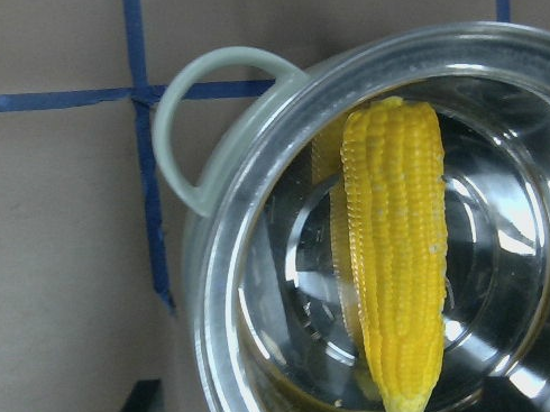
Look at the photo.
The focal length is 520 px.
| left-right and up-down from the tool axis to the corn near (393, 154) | right by 4 centimeters and up by 7 centimeters |
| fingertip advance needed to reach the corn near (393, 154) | 9 centimeters |
